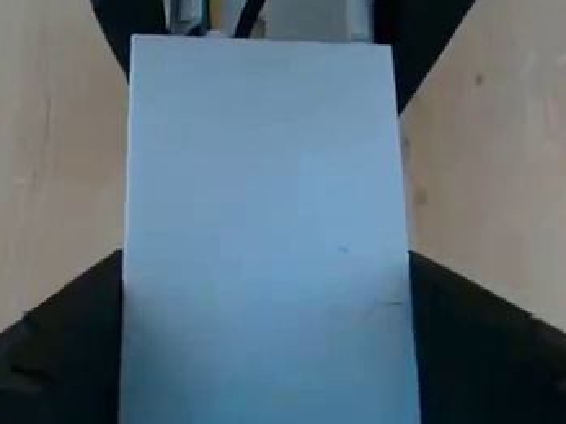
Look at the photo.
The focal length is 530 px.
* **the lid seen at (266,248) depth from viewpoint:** 86 millimeters
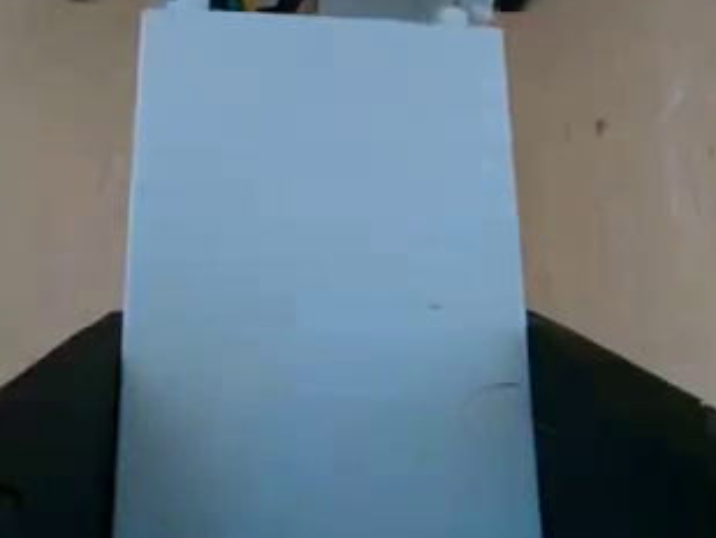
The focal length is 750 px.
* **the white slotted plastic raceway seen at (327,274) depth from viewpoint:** 90 millimeters
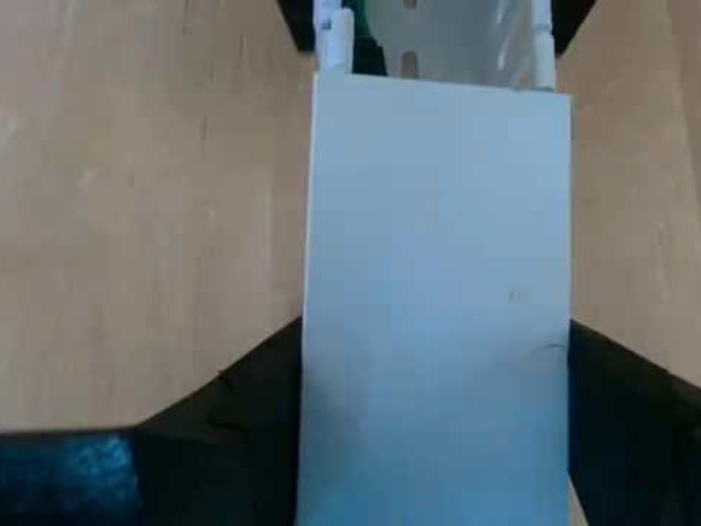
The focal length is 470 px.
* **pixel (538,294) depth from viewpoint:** 86 millimeters
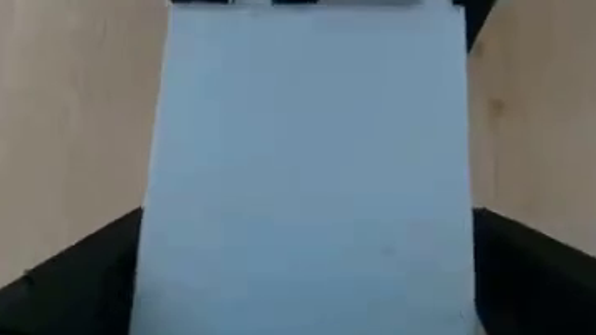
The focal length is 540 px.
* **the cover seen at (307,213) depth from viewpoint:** 84 millimeters
